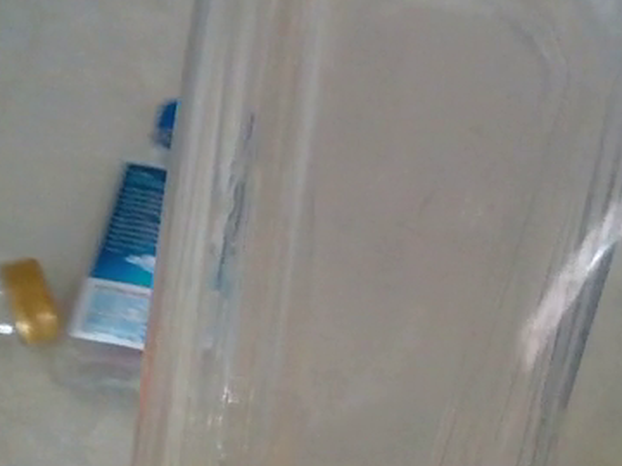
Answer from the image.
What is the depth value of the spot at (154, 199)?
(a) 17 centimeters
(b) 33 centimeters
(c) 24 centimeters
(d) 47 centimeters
b
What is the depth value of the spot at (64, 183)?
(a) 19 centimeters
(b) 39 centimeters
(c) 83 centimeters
b
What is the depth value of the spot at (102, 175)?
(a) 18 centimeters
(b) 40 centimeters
b
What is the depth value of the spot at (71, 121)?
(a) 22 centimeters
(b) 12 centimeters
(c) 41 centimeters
c
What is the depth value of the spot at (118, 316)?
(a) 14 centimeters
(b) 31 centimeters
b
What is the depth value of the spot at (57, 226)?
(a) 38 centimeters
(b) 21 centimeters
a
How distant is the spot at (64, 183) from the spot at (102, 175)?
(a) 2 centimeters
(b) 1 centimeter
a
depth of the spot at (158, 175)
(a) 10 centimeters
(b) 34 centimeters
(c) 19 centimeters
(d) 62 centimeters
b
